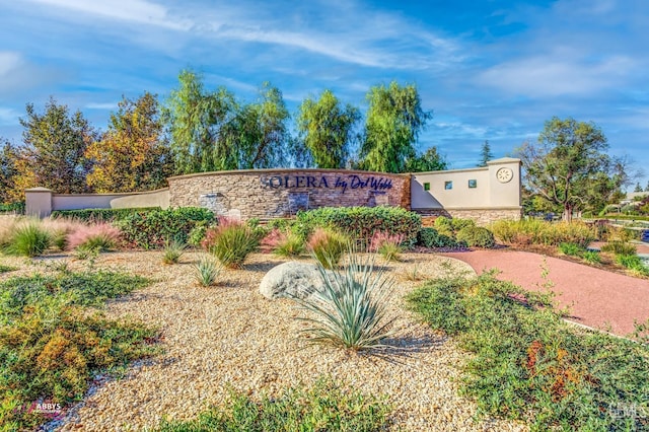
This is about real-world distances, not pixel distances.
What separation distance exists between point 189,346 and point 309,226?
5836mm

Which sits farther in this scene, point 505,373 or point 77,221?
point 77,221

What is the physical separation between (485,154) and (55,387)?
4456 cm

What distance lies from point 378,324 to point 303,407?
178 cm

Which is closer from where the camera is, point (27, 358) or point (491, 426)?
point (491, 426)

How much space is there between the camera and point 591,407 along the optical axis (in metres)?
2.36

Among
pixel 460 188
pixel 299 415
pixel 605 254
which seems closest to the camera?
pixel 299 415

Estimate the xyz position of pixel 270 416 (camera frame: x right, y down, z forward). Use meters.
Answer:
(-0.36, 1.32, 2.36)

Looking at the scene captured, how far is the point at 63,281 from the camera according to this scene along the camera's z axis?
5309mm

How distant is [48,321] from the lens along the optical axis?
3604mm

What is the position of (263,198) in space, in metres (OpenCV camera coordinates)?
(-2.58, -0.75, 15.02)

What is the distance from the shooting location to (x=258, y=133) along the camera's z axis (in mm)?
21969

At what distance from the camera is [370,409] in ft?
7.99

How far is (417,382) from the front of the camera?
2.91m

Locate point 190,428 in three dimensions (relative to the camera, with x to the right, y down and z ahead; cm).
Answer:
(-83, 131, 221)

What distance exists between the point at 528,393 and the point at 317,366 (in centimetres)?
164

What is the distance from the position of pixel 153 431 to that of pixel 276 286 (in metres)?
2.89

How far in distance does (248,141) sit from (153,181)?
6945 mm

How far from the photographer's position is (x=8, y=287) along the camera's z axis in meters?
5.10

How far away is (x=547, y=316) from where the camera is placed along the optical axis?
4.20m

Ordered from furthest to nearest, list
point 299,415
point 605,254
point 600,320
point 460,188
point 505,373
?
point 460,188 → point 605,254 → point 600,320 → point 505,373 → point 299,415

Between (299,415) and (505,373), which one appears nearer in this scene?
(299,415)

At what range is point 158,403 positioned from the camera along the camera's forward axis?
2.59 meters
